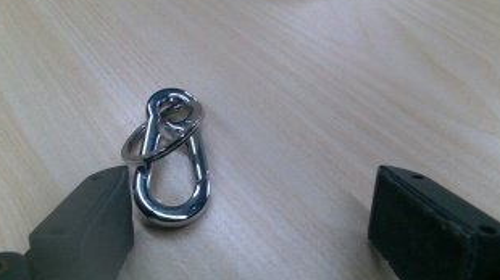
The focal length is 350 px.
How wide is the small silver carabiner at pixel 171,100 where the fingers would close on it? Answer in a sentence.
To fit around the small silver carabiner at pixel 171,100, the fingers should spread 0.024 meters.

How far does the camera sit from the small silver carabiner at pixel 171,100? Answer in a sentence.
The small silver carabiner at pixel 171,100 is at a depth of 0.123 meters.

